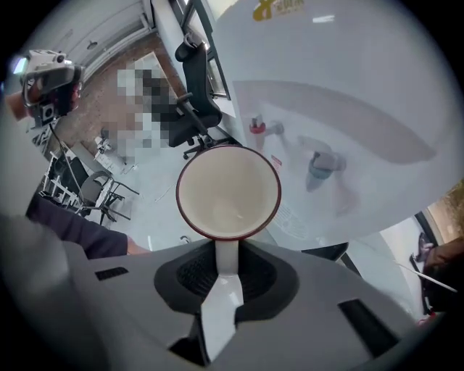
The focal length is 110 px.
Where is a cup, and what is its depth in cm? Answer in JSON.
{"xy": [228, 191], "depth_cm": 10.0}
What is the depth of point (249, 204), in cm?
9.5
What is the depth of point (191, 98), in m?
0.77
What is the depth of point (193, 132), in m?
0.79
